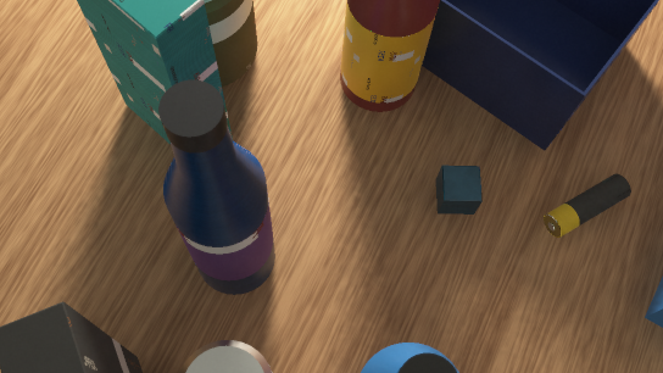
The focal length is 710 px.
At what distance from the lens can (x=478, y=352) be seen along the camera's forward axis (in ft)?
1.701

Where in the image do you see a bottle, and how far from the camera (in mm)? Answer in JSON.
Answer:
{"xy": [390, 12], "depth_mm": 476}

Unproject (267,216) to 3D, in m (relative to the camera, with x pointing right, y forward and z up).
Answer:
(-0.040, 0.441, -0.019)

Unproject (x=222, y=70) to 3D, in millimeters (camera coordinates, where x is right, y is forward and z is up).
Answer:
(-88, 570, 93)

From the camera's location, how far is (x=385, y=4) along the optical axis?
1.553 ft

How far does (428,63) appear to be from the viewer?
0.605 m

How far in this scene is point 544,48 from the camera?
0.622 meters

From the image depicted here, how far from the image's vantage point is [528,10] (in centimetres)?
63.7

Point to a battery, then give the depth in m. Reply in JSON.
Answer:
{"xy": [586, 205], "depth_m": 0.545}

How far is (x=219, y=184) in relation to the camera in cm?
37.4

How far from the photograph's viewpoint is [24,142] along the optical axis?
1.876 feet

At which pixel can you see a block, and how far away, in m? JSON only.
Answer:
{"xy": [458, 189], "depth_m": 0.537}

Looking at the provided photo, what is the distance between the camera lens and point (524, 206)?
1.856 ft
